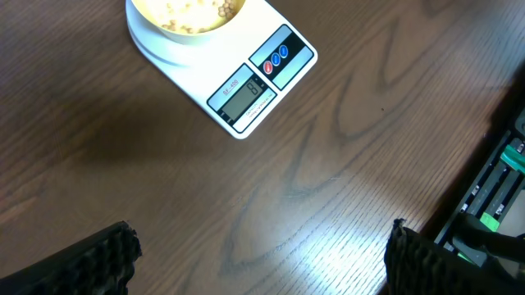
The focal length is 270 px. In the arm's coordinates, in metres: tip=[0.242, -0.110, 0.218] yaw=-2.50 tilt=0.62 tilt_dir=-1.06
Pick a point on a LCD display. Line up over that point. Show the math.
LCD display: at (240, 93)
Going straight down, the gripper lands at: (244, 206)
Error right in the image ≈ -0.008 m
Error up in the image ≈ 0.132 m
Image right, in the arm's axes = (cos(yaw), sin(yaw)) = (cos(-2.50), sin(-2.50)) = (-0.801, -0.598)
Image up, in the arm's axes = (-sin(yaw), cos(yaw)) = (0.598, -0.801)
Move = error right × image right + error up × image up = -0.008 × (-0.801, -0.598) + 0.132 × (0.598, -0.801) = (0.085, -0.101) m
New position = tip + move = (0.242, -0.110) + (0.085, -0.101) = (0.327, -0.211) m
Distance to move = √(0.085² + (-0.101)²) = 0.132 m
Lined up to begin with (within 0.02 m)? 0.132 ≥ 0.02, so no
